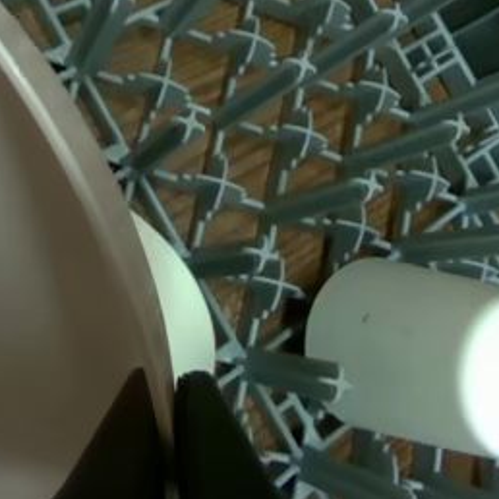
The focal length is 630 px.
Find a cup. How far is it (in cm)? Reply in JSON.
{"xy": [445, 362], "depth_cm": 21.2}
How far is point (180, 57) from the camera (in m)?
0.317
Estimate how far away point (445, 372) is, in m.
0.211
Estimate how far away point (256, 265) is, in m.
0.225
